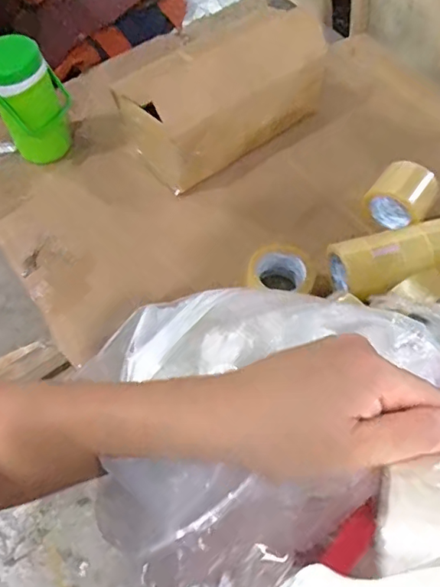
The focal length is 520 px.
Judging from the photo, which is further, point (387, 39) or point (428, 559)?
point (387, 39)

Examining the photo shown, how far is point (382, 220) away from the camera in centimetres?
97.1

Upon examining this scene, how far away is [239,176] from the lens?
3.402 feet

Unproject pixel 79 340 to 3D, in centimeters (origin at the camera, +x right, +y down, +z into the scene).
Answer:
(-25.5, 8.4, 93.7)

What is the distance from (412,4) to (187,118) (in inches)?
28.94

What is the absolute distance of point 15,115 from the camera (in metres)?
1.00

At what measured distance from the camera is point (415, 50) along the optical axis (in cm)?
136.3

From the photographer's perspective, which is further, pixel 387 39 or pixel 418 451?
pixel 387 39

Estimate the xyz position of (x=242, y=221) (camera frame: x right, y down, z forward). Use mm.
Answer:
(43, -139, 1008)

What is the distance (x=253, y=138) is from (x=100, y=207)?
1.114 feet

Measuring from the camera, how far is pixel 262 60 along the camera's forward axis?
1066 mm

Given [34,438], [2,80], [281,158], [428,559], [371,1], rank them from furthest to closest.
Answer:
[371,1], [281,158], [2,80], [34,438], [428,559]

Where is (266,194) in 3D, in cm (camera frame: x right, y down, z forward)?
(9.1, -19.7, 103.9)

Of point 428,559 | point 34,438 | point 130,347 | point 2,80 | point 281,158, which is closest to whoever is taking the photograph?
point 428,559

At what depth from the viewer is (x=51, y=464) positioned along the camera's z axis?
335 millimetres

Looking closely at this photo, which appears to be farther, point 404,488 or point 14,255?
point 14,255

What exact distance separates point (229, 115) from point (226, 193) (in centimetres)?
15.1

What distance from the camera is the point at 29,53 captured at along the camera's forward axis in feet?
3.13

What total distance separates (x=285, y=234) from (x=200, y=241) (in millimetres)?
168

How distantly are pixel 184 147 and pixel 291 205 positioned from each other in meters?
0.24

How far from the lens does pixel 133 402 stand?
1.084ft

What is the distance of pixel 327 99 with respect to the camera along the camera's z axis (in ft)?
3.62

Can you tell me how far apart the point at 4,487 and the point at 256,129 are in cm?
87.2
